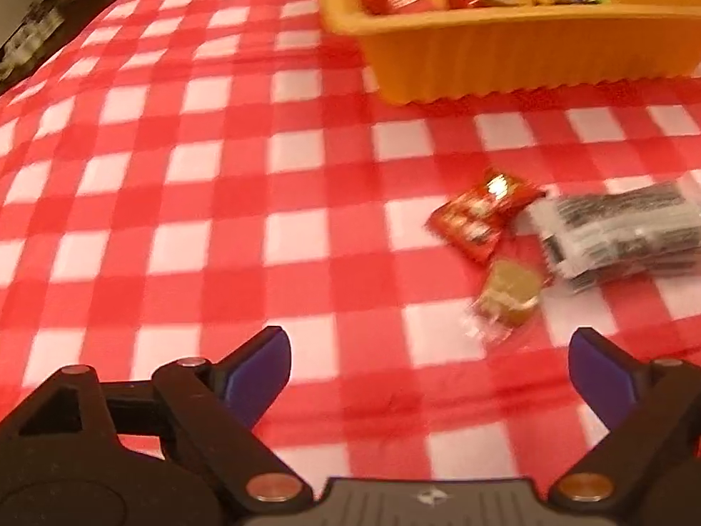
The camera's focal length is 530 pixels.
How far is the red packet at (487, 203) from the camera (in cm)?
23.9
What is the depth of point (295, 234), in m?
0.23
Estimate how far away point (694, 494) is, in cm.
5.4
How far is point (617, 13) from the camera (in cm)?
24.9
